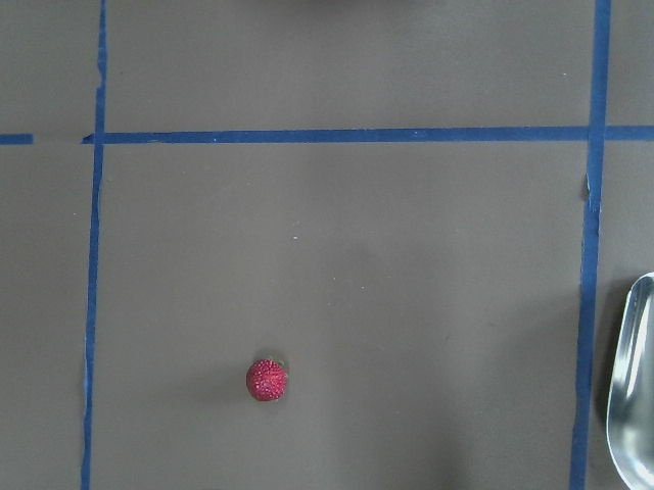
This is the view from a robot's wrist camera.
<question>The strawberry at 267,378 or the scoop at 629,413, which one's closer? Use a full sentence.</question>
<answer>Looking at the scoop at 629,413 and the strawberry at 267,378, the camera sits closer to the scoop.</answer>
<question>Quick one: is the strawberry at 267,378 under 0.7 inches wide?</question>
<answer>nope</answer>
